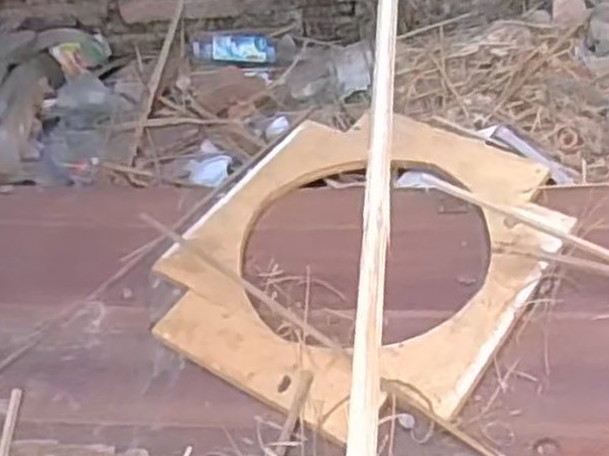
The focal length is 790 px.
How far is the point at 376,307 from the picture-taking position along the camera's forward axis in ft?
1.37

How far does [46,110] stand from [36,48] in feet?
0.40

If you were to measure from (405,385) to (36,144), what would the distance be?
76.5 cm

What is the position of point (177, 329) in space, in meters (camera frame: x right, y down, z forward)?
(-0.153, 0.127, 1.005)

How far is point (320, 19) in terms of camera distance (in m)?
1.42

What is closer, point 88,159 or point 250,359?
point 250,359

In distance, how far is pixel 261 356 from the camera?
0.95 metres

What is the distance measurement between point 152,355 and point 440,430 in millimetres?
370

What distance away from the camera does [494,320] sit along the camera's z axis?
0.93m

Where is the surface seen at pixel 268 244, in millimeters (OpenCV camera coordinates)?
(-45, 22, 1075)

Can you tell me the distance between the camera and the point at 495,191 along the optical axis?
3.435ft

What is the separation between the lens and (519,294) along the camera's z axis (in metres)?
0.94

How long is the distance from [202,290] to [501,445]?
427 mm

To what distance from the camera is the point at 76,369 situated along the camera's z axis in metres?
1.01

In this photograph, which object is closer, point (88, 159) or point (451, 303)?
point (451, 303)

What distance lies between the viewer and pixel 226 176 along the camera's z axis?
1237 millimetres

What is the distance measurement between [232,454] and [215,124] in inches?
24.36

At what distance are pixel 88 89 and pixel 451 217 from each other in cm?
68.1

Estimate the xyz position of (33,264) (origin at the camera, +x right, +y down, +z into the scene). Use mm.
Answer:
(-362, 50, 1123)

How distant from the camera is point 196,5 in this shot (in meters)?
1.42

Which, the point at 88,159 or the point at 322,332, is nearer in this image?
the point at 322,332
